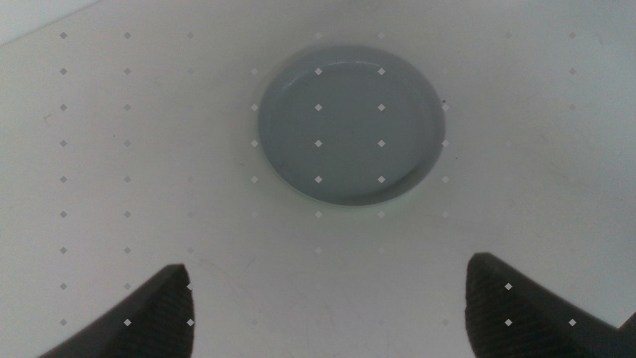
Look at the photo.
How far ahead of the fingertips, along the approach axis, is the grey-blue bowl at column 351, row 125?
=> Roughly 36.8 centimeters ahead of the tips.
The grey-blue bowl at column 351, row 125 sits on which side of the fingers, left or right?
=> Going by the photo, right.
